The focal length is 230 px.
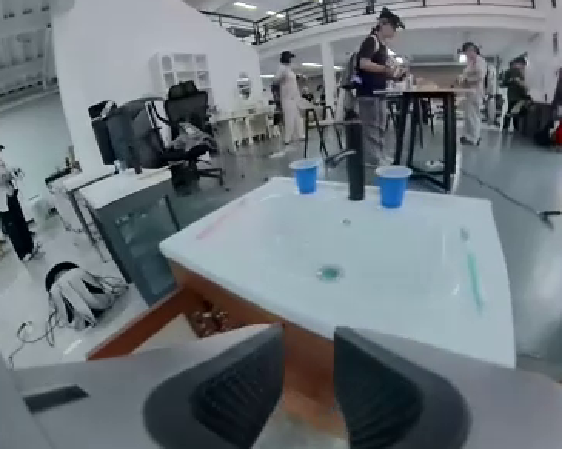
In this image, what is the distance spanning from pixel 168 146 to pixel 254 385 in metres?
2.740

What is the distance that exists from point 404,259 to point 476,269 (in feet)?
0.364

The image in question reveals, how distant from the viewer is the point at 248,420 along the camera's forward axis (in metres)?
0.078

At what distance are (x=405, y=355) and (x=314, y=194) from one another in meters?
0.541

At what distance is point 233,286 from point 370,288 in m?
0.201

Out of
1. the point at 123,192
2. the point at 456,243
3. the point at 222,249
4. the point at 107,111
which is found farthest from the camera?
the point at 107,111

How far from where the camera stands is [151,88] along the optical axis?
3118 mm

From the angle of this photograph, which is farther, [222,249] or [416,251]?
[222,249]

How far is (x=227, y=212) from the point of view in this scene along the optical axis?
58.0 cm

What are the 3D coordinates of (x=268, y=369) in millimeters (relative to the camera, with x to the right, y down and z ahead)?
(-6, 61, 91)

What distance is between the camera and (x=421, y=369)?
0.200ft

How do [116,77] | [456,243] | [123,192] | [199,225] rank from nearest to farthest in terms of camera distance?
[456,243] → [199,225] → [123,192] → [116,77]

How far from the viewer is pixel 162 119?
2348 mm

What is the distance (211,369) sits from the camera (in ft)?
0.218

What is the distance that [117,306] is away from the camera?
4.729 feet

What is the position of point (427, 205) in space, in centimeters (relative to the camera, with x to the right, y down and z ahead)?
(31.4, -3.9, 43.9)

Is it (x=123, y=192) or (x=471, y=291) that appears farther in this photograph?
(x=123, y=192)

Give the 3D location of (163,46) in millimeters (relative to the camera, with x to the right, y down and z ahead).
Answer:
(-1987, -2809, 3036)

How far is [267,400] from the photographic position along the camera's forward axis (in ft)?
0.294

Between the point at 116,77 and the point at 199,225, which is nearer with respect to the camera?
the point at 199,225

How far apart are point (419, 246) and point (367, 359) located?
1.081ft

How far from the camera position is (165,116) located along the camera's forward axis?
7.901ft

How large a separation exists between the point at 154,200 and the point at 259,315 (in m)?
1.020
